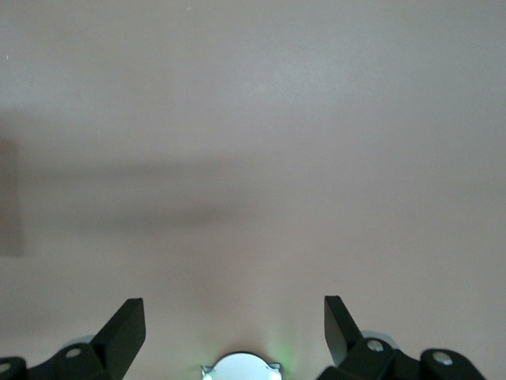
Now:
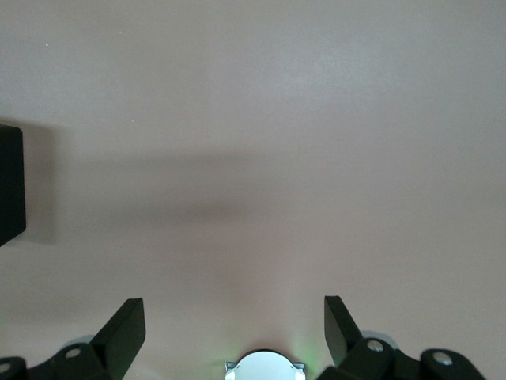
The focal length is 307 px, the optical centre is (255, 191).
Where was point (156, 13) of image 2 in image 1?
[117, 25]
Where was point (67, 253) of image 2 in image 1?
[36, 266]
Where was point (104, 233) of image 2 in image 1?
[74, 243]
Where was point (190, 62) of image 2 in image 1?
[153, 73]
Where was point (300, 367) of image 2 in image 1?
[276, 367]
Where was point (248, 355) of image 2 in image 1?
[224, 358]
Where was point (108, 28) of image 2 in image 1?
[70, 40]
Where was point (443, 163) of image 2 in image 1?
[401, 163]
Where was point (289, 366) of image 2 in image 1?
[265, 366]
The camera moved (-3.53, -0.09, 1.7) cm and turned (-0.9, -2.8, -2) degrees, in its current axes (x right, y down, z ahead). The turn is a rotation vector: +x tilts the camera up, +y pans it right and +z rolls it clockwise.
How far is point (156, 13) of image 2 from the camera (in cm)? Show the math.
Match in image 1: (117, 25)
Lens distortion: small
Corrected for the turn = (117, 25) rotated by (0.9, 2.8, 2) degrees = (139, 18)
Parallax in x = 139 - 156 = -17 px
Pixels from centre = 139 - 255 = -116 px
Depth = (focal length * move right - pixels from centre * move ahead) / parallax = (307 * (-3.53) - (-116) * 1.7) / (-17) = (-1083.71 - (-197.2)) / (-17) = -886.51 / (-17) = 52.1 cm
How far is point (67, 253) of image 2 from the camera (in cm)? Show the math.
Match in image 1: (36, 266)
Lens distortion: small
Corrected for the turn = (36, 266) rotated by (0.9, 2.8, 2) degrees = (56, 251)
Parallax in x = 56 - 67 = -11 px
Pixels from centre = 56 - 255 = -199 px
Depth = (focal length * move right - pixels from centre * move ahead) / parallax = (307 * (-3.53) - (-199) * 1.7) / (-11) = (-1083.71 - (-338.3)) / (-11) = -745.41 / (-11) = 67.8 cm
